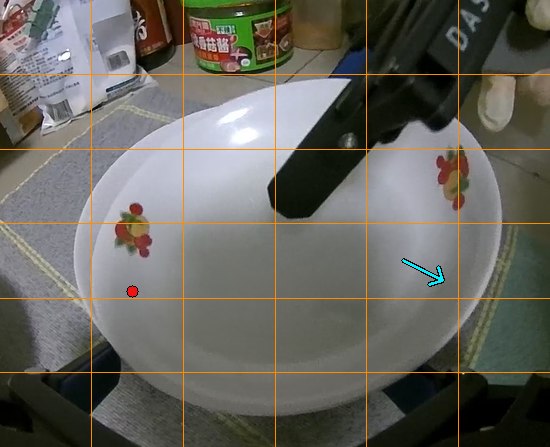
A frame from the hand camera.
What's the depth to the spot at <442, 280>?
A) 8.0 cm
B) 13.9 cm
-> B
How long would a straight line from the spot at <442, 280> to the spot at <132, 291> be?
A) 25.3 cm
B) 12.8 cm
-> B
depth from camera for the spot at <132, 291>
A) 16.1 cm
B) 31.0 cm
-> A
